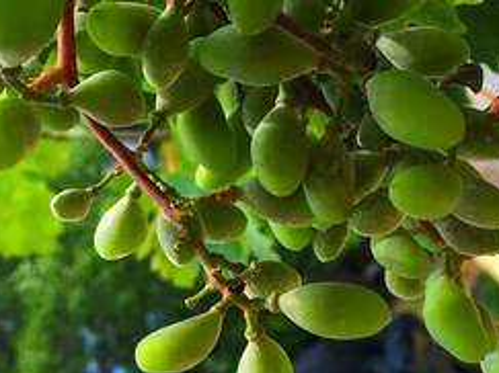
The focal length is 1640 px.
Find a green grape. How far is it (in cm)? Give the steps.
Pixel: (249, 58)
Edges: (200, 52), (317, 60)
Size in the image = √((317 − 200)² + (60 − 52)²) = 117 px
Real size ≈ 1.8 cm
Depth = focal length × real size ÷ size in the image = 1640 × 1.8 ÷ 117 = 25.2 cm
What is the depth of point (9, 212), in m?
0.559
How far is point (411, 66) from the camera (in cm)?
24.9
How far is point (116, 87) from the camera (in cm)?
25.0
